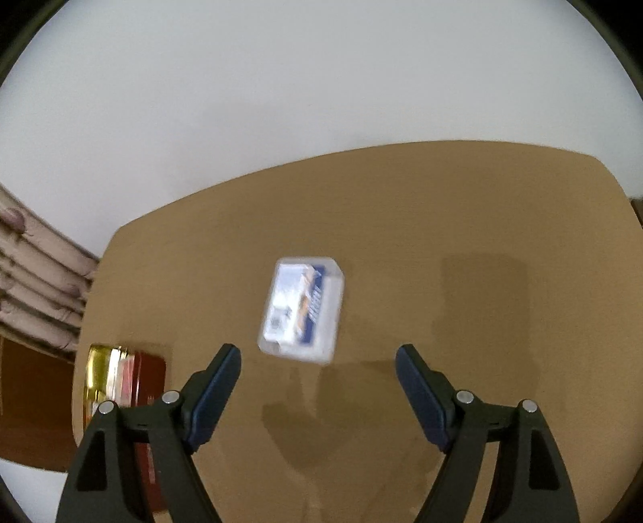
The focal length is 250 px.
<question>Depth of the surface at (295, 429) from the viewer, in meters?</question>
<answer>The surface at (295, 429) sits about 0.207 m away.</answer>
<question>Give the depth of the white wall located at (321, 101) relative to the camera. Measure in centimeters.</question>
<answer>Estimated at 27.6 cm.</answer>
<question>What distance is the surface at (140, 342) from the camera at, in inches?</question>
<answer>Close to 12.5 in.</answer>
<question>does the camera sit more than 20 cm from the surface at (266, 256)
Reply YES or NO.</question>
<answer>YES.</answer>
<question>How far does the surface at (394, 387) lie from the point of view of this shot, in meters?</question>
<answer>It's 0.198 m away.</answer>
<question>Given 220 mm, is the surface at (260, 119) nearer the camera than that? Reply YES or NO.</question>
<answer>NO.</answer>
